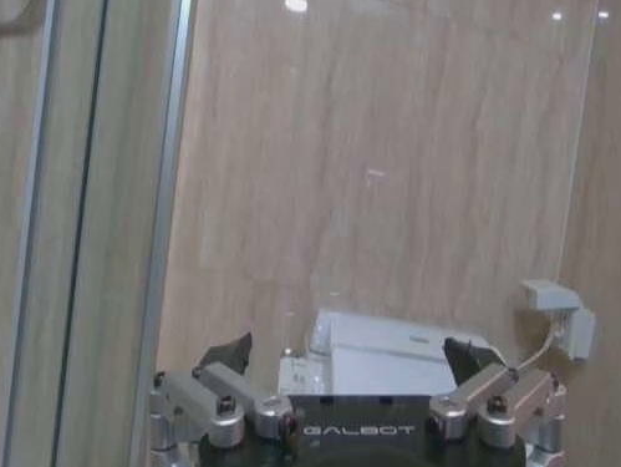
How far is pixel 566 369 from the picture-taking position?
1004mm

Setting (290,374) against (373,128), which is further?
(373,128)

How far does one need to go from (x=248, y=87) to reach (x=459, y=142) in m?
0.559

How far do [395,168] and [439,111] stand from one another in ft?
0.551

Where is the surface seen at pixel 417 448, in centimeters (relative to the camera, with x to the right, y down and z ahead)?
(3.1, 4.7, 11.5)

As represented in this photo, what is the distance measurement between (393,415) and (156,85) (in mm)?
926

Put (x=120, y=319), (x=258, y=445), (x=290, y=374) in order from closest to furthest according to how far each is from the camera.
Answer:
(x=258, y=445) < (x=290, y=374) < (x=120, y=319)

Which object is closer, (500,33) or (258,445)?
(258,445)

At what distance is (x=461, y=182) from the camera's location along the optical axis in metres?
1.049

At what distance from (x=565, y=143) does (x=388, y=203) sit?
51.6 centimetres

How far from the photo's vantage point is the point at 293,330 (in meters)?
1.013

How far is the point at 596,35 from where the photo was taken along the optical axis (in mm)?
1050

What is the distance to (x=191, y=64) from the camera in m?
0.988

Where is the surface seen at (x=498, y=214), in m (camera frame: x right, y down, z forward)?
(0.506, -0.037, 1.056)

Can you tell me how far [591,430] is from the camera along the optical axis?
0.906 m

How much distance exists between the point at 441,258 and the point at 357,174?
0.278m

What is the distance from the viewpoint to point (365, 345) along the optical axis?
2.410 feet

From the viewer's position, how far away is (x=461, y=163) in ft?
3.436

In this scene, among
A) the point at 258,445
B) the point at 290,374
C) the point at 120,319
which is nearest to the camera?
the point at 258,445

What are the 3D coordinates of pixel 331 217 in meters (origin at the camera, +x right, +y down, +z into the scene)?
(0.053, -0.030, 1.022)

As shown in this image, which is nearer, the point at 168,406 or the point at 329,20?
the point at 168,406

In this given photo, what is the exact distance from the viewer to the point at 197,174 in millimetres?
985

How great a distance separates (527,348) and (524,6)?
27.53 inches
